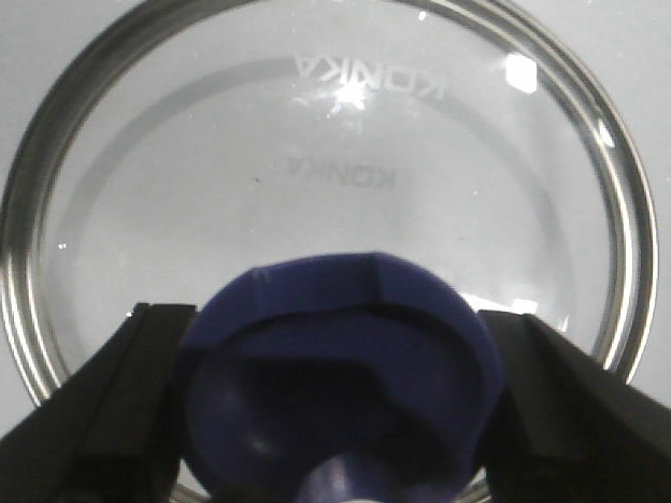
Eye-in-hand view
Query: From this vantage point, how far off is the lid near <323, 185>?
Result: Roughly 16.1 centimeters
